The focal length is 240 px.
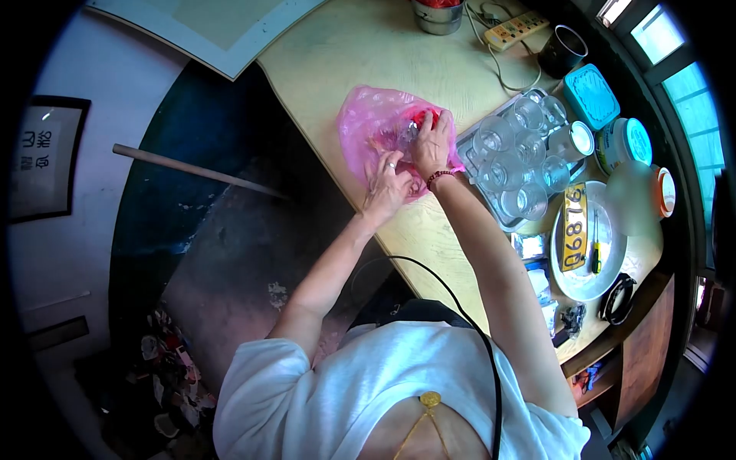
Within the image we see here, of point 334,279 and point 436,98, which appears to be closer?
point 334,279

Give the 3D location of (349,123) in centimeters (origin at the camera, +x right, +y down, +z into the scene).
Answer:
(-4.1, -21.2, 44.7)

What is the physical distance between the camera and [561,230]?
421 mm

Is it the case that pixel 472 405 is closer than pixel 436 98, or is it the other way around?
pixel 472 405

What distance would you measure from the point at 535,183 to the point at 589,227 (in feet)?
0.870

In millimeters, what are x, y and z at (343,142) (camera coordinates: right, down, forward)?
(-55, -180, 475)

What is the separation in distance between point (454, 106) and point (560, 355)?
770mm

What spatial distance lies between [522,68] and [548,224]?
41.7 cm

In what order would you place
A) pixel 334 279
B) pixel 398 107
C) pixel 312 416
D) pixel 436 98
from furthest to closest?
pixel 436 98 → pixel 398 107 → pixel 334 279 → pixel 312 416

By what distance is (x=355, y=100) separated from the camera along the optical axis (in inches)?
16.76

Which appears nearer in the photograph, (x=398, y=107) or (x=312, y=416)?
(x=312, y=416)

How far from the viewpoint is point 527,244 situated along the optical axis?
18.09 inches

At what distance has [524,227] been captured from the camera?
0.471m

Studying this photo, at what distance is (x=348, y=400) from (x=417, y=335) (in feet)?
0.445

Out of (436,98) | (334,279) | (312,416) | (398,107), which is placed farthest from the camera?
(436,98)

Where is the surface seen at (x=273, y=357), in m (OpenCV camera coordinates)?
(-0.105, 0.141, 0.214)

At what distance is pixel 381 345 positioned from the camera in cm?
25.3

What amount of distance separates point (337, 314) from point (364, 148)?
1.230 metres

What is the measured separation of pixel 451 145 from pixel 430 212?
166 mm

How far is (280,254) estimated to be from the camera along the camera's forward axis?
5.230 ft

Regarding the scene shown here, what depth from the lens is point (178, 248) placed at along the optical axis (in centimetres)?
164.8

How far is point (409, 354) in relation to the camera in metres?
0.255

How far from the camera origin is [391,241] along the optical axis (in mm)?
570
